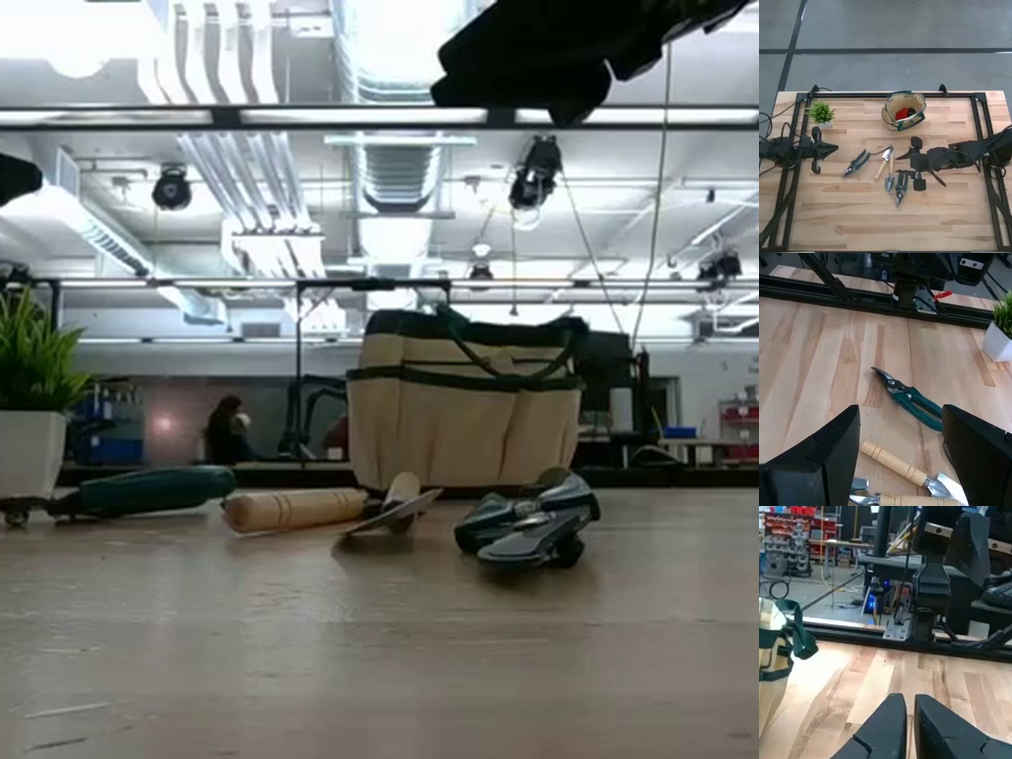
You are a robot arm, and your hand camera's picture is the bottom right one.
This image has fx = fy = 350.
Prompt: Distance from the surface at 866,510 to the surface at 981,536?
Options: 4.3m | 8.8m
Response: 4.3m

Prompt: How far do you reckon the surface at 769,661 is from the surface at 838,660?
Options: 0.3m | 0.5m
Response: 0.3m

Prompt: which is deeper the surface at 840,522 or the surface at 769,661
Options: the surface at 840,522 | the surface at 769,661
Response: the surface at 840,522

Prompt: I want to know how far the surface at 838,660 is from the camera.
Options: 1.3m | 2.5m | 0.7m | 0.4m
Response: 0.7m

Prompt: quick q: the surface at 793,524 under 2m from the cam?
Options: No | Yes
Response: No

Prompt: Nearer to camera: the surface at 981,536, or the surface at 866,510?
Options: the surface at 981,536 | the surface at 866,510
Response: the surface at 981,536

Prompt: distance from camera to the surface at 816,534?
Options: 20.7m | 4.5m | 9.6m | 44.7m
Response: 4.5m

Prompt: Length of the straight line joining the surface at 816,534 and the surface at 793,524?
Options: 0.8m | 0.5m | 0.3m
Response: 0.3m

